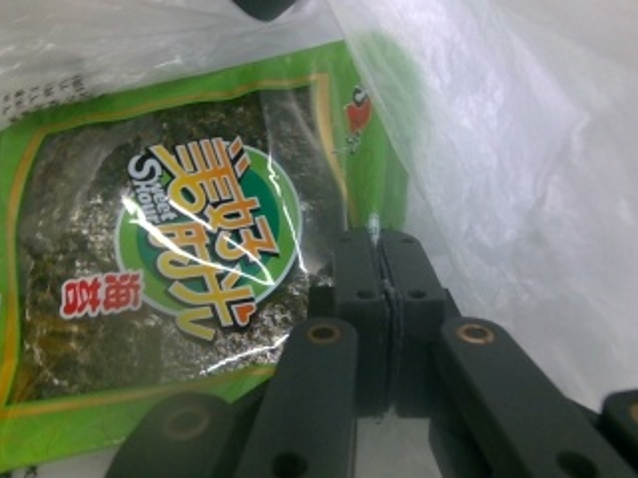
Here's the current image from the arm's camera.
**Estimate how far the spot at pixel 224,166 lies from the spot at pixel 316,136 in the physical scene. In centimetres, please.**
2.8 centimetres

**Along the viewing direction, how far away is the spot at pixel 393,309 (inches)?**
3.0 inches

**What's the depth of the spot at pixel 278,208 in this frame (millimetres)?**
116 millimetres

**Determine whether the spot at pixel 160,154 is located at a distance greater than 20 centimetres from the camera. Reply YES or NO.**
NO

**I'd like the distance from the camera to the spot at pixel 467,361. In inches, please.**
2.4 inches

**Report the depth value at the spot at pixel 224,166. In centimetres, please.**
12.3 centimetres

